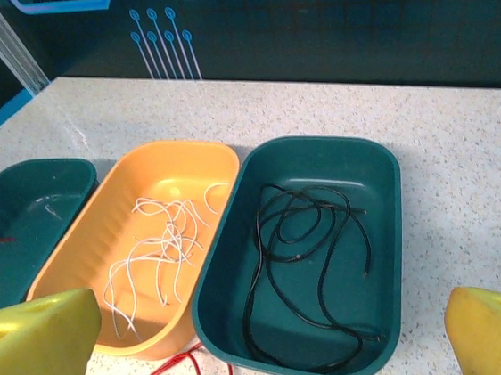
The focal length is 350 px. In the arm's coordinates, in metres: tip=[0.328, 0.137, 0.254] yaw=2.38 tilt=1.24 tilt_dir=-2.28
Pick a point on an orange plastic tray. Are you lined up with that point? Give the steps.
Orange plastic tray: at (167, 171)
Going straight down, the gripper lands: below the image
Error right in the image ≈ -0.172 m
Error up in the image ≈ 0.293 m
Image right, in the arm's axes = (cos(yaw), sin(yaw)) = (cos(2.38), sin(2.38)) = (-0.724, 0.690)
Image up, in the arm's axes = (-sin(yaw), cos(yaw)) = (-0.690, -0.724)
Move = error right × image right + error up × image up = -0.172 × (-0.724, 0.690) + 0.293 × (-0.690, -0.724) = (-0.078, -0.331) m
New position = tip + move = (0.328, 0.137) + (-0.078, -0.331) = (0.250, -0.194) m
Distance to move = √((-0.078)² + (-0.331)²) = 0.340 m
Lined up (within 0.02 m)? 0.340 ≥ 0.02, so no
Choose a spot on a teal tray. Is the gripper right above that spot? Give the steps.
Teal tray: at (355, 165)
Going straight down, the gripper lands: below the image
Error right in the image ≈ 0.067 m
Error up in the image ≈ 0.249 m
Image right, in the arm's axes = (cos(yaw), sin(yaw)) = (cos(2.38), sin(2.38)) = (-0.724, 0.690)
Image up, in the arm's axes = (-sin(yaw), cos(yaw)) = (-0.690, -0.724)
Move = error right × image right + error up × image up = 0.067 × (-0.724, 0.690) + 0.249 × (-0.690, -0.724) = (-0.220, -0.134) m
New position = tip + move = (0.328, 0.137) + (-0.220, -0.134) = (0.108, 0.003) m
Distance to move = √((-0.220)² + (-0.134)²) = 0.258 m
Lined up (within 0.02 m)? 0.258 ≥ 0.02, so no
